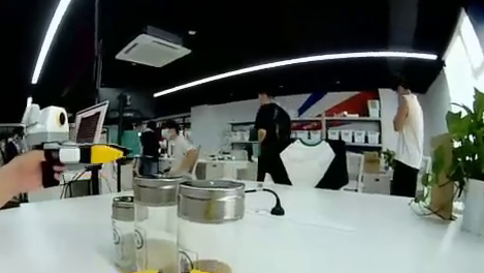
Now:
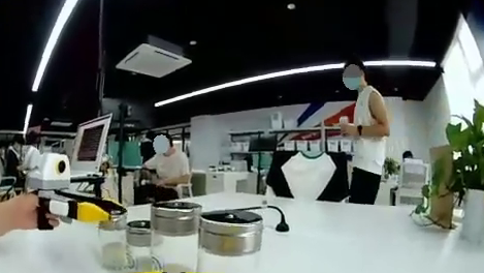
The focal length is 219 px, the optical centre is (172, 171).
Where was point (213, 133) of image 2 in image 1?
[213, 123]
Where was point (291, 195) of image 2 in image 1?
[289, 183]
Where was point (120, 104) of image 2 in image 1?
[119, 95]
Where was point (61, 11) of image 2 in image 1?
[59, 4]
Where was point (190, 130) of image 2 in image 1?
[190, 120]
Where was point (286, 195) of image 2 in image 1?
[284, 183]
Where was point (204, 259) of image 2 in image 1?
[185, 228]
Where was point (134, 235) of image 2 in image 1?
[120, 209]
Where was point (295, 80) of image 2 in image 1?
[296, 70]
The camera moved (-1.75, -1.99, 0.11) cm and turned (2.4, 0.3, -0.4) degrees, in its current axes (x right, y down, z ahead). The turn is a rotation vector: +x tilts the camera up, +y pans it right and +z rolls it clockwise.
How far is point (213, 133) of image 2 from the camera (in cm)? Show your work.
In image 1: (213, 123)
Lens distortion: small
Corrected for the turn = (213, 123) rotated by (-2.4, -0.3, 0.4) degrees = (212, 133)
Disparity in x = 212 - 213 = -1 px, too small to triangulate
Estimated depth ≈ 557.5 cm
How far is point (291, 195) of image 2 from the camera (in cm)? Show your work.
In image 1: (289, 183)
Lens distortion: too large to triangulate
Estimated depth ≈ 103.9 cm
